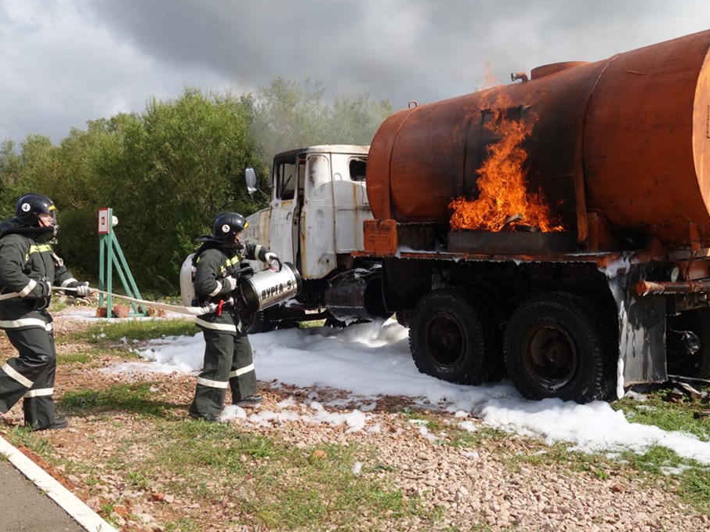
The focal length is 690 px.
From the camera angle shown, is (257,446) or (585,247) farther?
(585,247)

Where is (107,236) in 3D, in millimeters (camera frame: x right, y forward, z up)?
(-5272, 14471, 635)

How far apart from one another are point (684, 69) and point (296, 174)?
5.40 meters

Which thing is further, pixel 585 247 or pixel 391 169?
pixel 391 169

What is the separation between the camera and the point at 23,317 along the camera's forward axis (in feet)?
18.9

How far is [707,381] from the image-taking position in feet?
22.8

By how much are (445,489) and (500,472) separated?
1.86ft

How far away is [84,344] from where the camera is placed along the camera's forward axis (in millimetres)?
10561

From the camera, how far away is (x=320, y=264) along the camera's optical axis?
9500 mm

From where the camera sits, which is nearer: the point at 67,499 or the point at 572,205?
the point at 67,499

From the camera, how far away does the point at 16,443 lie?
518 centimetres

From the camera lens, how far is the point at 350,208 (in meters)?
9.51

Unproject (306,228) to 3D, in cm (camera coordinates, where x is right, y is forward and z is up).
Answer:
(-67, 951, 52)

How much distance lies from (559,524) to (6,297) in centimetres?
461

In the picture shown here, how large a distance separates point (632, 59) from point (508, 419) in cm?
332

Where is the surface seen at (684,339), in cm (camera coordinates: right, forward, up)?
(323, 684, -73)

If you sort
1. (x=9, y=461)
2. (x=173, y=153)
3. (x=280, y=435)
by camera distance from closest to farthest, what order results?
1. (x=9, y=461)
2. (x=280, y=435)
3. (x=173, y=153)

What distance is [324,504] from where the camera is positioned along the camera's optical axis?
13.6ft

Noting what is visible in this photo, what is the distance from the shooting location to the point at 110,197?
30284mm

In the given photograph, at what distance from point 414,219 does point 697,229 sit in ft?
10.1

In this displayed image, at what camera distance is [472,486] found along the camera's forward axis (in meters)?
4.44

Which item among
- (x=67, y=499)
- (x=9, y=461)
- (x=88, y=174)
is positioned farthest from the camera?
(x=88, y=174)

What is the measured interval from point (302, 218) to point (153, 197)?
66.4 ft
